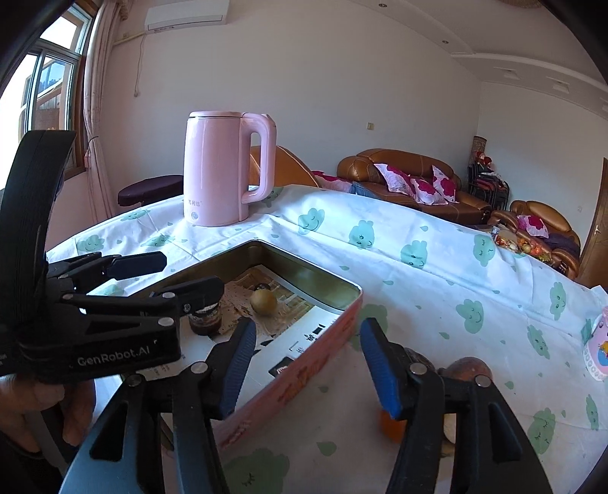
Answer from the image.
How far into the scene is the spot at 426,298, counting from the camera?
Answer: The depth is 26.8 centimeters.
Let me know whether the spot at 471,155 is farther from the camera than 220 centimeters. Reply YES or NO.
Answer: YES.
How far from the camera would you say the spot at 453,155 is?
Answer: About 295.7 centimeters.
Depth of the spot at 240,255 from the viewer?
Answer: Close to 26.7 centimeters.
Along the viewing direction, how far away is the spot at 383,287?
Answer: It's about 28.4 centimeters away.
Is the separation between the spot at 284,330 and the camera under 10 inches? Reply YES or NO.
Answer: YES.
